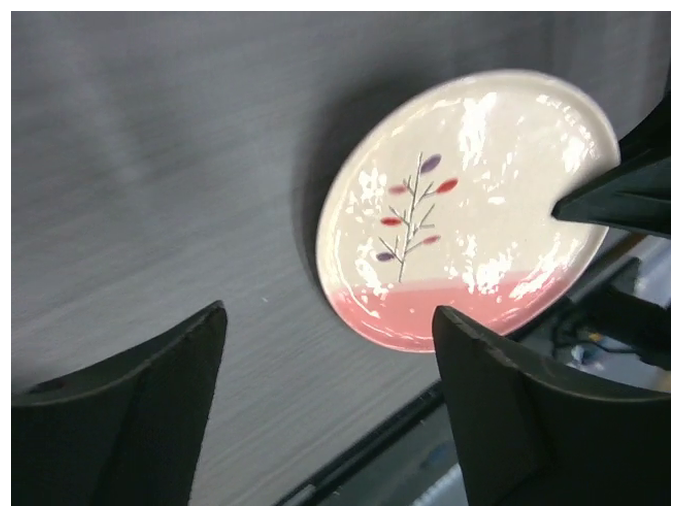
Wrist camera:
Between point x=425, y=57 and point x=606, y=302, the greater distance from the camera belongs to point x=606, y=302.
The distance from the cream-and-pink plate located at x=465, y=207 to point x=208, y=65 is 7.2 in.
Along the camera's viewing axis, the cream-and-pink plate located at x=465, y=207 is 11.0 in out.
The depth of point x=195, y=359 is 4.5 in.
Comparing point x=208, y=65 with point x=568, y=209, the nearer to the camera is point x=208, y=65.
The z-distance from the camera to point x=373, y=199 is 10.0 in.
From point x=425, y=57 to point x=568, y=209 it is 5.6 in.
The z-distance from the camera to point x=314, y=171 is 10.2 in.
